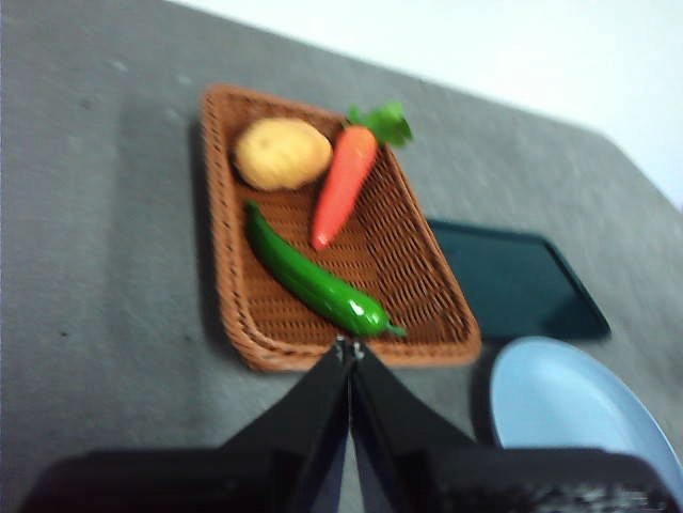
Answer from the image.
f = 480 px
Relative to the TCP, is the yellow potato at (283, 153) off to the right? Nope
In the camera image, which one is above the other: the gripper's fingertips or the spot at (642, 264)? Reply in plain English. In the camera image, the spot at (642, 264) is above the gripper's fingertips.
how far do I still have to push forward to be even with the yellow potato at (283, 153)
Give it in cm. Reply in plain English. In the pointing direction, the distance still to close between the jaws and the yellow potato at (283, 153) is 31.0 cm.
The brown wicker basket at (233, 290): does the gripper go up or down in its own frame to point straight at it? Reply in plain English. To aim directly at the brown wicker basket at (233, 290), the end effector must shift, in its own frame, down.
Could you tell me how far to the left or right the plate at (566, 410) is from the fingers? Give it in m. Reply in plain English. The left/right displacement of the plate at (566, 410) relative to the tool tip is 0.199 m right.
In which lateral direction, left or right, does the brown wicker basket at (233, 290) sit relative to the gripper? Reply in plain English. With respect to the fingers, the brown wicker basket at (233, 290) is located on the left.
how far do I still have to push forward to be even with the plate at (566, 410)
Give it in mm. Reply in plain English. To be level with the plate at (566, 410), the gripper must still advance 255 mm.
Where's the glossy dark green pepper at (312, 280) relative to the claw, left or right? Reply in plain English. With respect to the fingers, the glossy dark green pepper at (312, 280) is located on the left.
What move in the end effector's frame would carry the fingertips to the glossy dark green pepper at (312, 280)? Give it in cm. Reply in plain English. Using the gripper's own axes, the move from the fingertips to the glossy dark green pepper at (312, 280) is 2.8 cm left, 7.2 cm down and 22.0 cm forward.
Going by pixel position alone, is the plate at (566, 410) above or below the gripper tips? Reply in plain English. The plate at (566, 410) appears below the gripper tips in the camera image.
